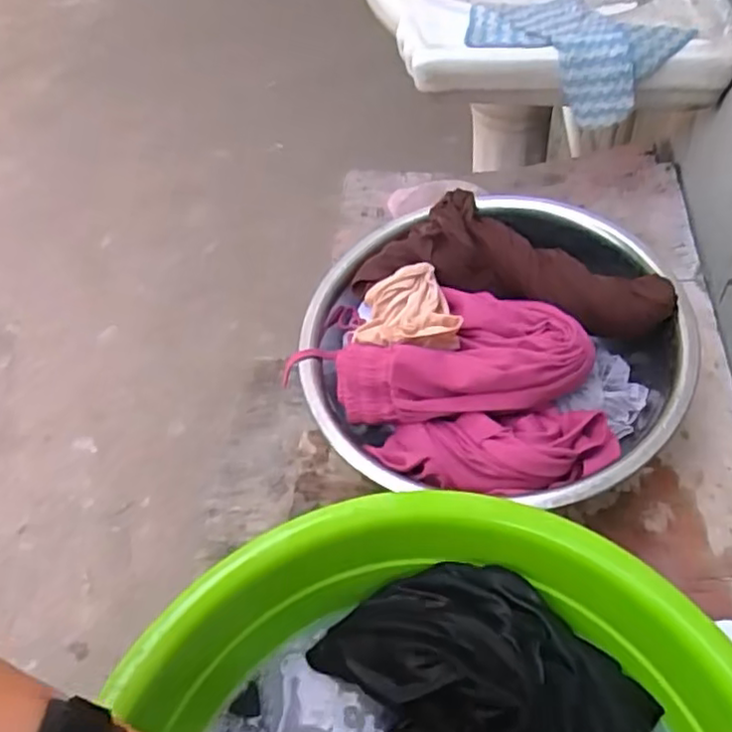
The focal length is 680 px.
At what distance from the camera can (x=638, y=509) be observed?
0.623m

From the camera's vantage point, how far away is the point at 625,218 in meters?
0.801

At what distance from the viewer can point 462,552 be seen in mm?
492

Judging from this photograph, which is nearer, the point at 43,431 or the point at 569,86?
the point at 569,86

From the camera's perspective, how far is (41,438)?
1.418 m

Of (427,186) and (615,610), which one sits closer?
(615,610)

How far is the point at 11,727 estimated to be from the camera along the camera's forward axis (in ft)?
0.938

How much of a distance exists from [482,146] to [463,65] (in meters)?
0.385

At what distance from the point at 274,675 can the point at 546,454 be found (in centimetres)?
27.1

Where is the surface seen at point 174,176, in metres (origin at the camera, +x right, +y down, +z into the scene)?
(-0.577, -0.575, 2.052)

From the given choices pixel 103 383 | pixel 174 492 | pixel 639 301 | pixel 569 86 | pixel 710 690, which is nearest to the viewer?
pixel 710 690

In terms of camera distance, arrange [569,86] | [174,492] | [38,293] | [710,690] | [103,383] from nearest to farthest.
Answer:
[710,690] → [569,86] → [174,492] → [103,383] → [38,293]

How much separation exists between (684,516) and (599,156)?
48.8 cm

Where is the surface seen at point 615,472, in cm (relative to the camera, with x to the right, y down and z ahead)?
(19.7, 8.3, 52.8)

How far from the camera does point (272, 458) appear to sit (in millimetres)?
815

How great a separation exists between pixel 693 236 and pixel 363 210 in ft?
1.368

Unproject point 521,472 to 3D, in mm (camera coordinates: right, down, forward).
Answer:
(132, 89, 570)

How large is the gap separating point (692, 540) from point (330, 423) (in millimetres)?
340

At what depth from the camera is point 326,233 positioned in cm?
167.5

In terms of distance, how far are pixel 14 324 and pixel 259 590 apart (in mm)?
1474

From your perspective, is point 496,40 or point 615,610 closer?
point 615,610

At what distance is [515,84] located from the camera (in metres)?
0.692

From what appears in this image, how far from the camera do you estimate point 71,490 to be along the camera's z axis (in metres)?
1.339
